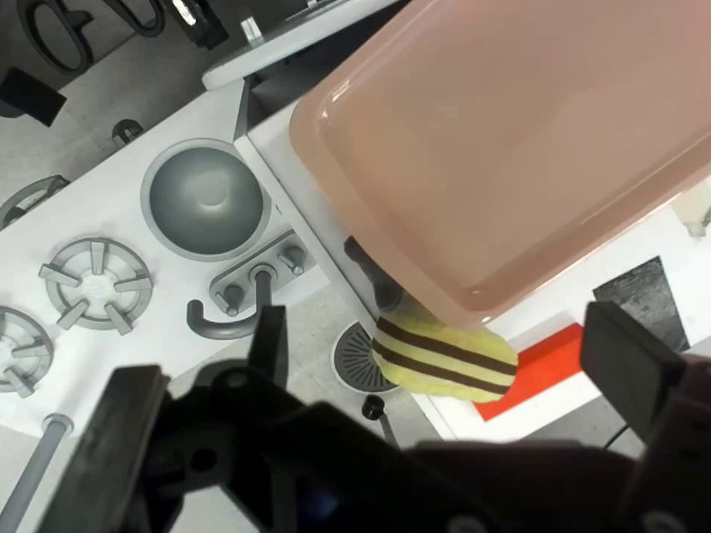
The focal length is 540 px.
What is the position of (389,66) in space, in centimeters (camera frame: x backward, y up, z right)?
(-23.3, 8.5, 1.4)

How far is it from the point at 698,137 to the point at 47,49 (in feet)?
1.334

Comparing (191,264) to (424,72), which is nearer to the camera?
(424,72)

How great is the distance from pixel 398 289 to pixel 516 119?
0.112m

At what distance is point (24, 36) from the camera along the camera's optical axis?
1.216 feet

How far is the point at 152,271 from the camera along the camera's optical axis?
70.8 centimetres

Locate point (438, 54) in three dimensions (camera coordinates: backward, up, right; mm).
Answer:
(-233, 91, 35)

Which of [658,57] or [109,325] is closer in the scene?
[658,57]

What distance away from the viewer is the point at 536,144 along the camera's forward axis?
0.844 feet

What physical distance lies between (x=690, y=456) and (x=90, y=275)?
2.357 feet

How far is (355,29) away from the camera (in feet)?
0.958

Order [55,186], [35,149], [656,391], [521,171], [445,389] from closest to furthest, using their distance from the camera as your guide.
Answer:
[656,391], [521,171], [445,389], [55,186], [35,149]

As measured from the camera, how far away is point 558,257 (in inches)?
10.90

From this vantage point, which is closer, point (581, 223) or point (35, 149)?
point (581, 223)

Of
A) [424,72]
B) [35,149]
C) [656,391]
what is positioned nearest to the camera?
[656,391]

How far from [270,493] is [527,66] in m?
0.212

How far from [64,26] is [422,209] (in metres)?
0.290

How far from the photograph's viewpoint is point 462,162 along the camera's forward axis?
0.837ft

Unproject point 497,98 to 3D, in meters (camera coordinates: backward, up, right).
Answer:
(-0.245, 0.075, 0.063)

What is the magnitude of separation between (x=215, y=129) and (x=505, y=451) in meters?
0.620

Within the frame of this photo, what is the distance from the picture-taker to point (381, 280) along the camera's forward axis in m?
0.313

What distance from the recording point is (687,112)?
0.260m

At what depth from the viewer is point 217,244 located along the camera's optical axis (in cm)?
71.3
